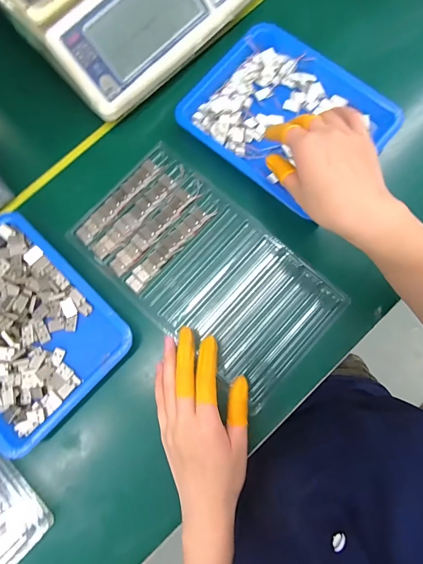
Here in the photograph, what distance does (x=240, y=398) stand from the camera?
309 mm

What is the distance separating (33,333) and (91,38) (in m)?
0.33

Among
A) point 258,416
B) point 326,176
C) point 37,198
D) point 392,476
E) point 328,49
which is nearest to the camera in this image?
point 392,476

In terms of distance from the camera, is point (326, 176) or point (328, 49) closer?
point (326, 176)

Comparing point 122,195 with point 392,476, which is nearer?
point 392,476

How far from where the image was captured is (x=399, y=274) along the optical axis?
0.28 metres

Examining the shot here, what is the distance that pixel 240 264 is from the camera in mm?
384

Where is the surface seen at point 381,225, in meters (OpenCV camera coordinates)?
(0.132, -0.044, 0.259)

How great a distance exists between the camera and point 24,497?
344mm

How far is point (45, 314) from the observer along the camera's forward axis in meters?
0.37

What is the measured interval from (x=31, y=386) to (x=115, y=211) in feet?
0.70

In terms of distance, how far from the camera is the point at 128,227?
1.268 feet

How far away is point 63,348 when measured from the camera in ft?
1.21

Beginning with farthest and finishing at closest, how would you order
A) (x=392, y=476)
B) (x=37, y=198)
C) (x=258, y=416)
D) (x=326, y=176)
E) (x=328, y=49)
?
(x=328, y=49) > (x=37, y=198) > (x=258, y=416) > (x=326, y=176) > (x=392, y=476)

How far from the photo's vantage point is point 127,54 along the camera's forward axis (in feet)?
1.26

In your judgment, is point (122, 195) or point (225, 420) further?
point (122, 195)

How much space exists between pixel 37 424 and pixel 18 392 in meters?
0.04

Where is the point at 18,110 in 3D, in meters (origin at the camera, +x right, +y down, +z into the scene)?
(-0.274, -0.244, 0.474)

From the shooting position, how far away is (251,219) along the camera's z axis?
38.6cm

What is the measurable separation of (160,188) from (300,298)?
0.680 ft

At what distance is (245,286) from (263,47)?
29.9 centimetres

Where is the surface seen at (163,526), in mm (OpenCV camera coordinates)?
(-49, 250, 340)

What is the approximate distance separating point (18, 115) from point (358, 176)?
470 millimetres
